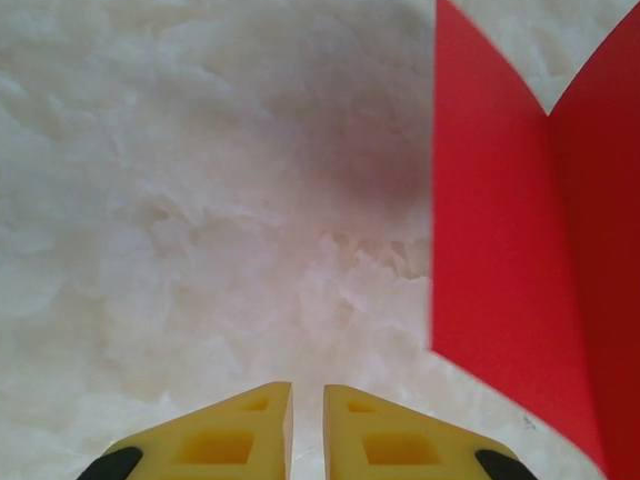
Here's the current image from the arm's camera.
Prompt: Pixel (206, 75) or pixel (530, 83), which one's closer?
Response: Pixel (206, 75).

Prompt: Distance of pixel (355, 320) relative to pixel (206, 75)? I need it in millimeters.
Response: 149 mm.

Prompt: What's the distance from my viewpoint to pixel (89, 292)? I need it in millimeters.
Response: 186 mm.

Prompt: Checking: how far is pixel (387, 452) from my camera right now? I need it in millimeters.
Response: 72 mm.

